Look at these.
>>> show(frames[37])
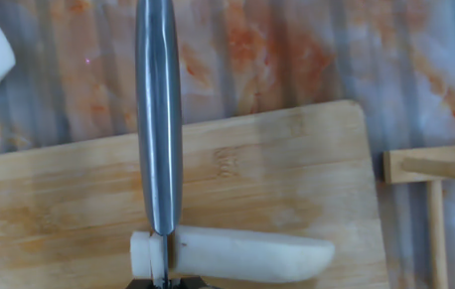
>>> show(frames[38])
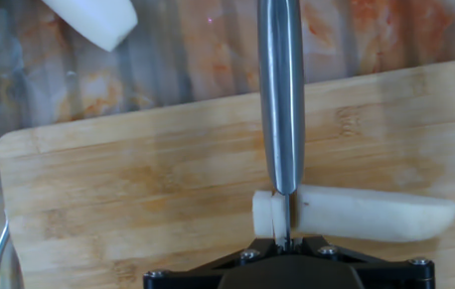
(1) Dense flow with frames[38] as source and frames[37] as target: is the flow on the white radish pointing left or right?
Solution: left
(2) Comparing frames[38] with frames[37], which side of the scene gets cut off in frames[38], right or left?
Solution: right
